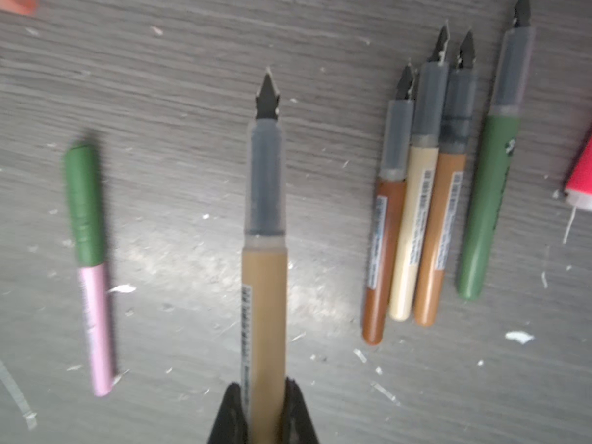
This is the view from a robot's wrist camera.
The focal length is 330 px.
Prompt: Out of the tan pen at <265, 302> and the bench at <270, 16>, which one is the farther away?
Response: That's the bench.

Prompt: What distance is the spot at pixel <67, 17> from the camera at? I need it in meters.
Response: Depth: 0.140m.

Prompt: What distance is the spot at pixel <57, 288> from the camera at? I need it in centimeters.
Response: The camera is 17.8cm from the spot at pixel <57, 288>.

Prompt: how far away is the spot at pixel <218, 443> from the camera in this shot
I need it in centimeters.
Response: Its depth is about 7.0cm.

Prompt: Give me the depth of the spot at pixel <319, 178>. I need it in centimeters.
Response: I'd say 16.0cm.

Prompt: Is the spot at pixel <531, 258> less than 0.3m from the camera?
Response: Yes.

